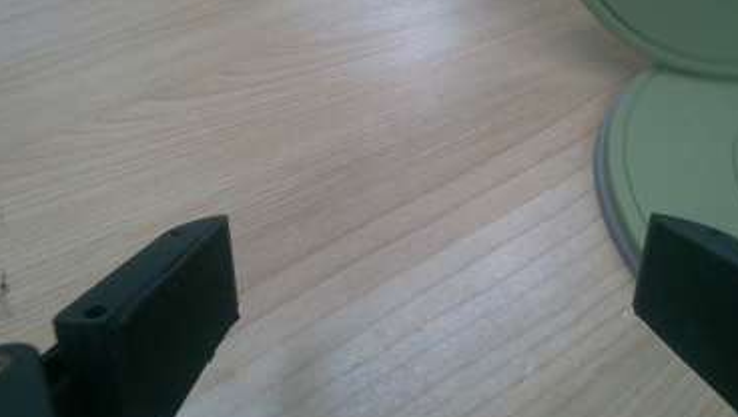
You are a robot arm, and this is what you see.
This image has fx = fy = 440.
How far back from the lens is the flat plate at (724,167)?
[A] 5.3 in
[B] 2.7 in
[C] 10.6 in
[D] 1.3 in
[A]
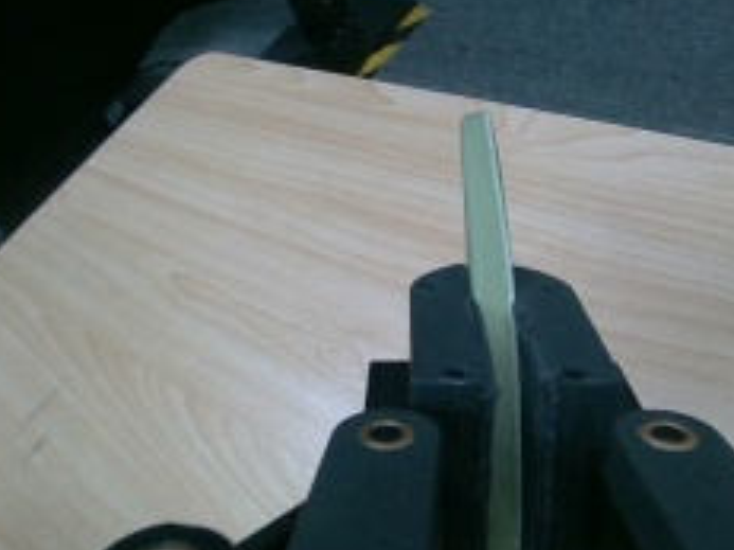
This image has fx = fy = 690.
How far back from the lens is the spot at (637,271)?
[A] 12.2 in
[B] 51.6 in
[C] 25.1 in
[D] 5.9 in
[A]
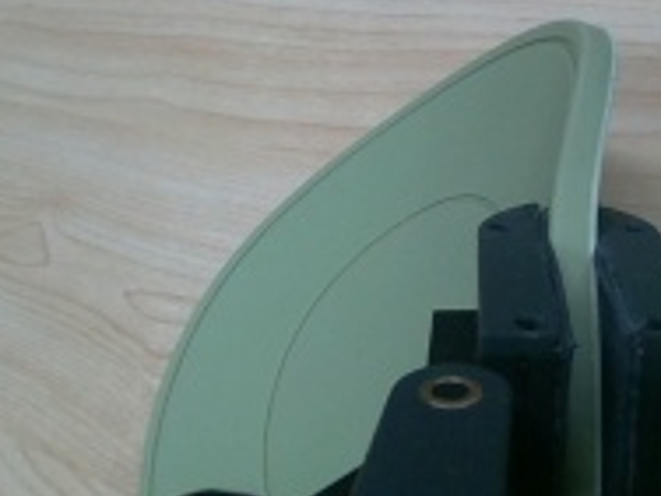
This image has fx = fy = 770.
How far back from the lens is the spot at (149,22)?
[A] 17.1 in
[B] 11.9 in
[B]
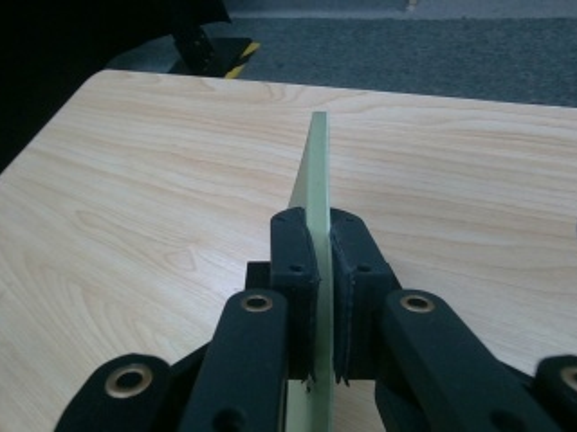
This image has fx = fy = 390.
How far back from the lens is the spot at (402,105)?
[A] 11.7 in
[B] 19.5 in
[A]
